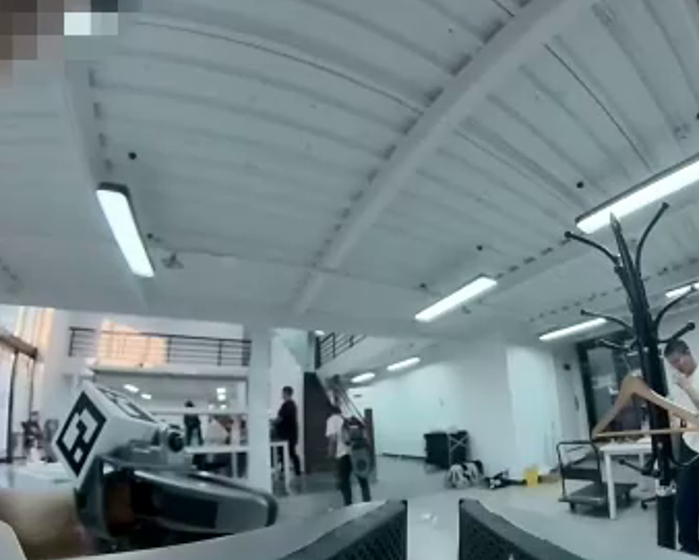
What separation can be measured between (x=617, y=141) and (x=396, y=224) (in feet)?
6.005

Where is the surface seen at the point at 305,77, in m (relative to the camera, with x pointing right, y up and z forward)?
(-0.269, 1.070, 1.614)

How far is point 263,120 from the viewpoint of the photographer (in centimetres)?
186.7

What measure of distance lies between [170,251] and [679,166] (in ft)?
13.639

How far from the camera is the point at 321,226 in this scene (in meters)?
2.843

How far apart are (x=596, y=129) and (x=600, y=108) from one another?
0.166 m

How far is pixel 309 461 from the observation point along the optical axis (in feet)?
16.185

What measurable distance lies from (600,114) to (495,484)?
4.858 metres

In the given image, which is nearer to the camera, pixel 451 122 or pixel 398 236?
pixel 451 122

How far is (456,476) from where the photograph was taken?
4.200 m

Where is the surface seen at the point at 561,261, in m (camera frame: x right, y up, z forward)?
(2.123, 0.280, 2.743)

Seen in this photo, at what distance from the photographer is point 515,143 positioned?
6.000 ft

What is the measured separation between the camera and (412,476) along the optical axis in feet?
15.053

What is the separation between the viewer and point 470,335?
4.727 m

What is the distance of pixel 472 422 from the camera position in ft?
14.802

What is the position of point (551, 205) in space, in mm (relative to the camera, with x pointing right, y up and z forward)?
(1633, 702, 2287)

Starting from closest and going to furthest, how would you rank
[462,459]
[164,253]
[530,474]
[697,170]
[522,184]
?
[697,170]
[522,184]
[164,253]
[530,474]
[462,459]

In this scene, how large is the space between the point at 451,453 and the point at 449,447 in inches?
4.70

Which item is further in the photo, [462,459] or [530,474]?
[462,459]

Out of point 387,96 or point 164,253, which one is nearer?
point 387,96

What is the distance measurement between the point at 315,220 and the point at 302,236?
289 mm

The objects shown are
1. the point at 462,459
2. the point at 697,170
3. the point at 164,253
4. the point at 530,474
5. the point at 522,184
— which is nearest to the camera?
the point at 697,170

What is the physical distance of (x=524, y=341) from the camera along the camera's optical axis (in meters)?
4.477
